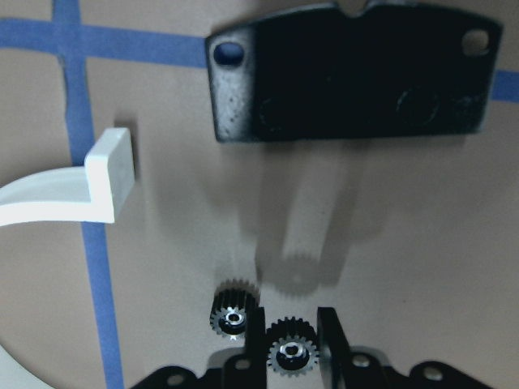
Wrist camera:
finger-to-gear at (289,355) gap (m): 0.013
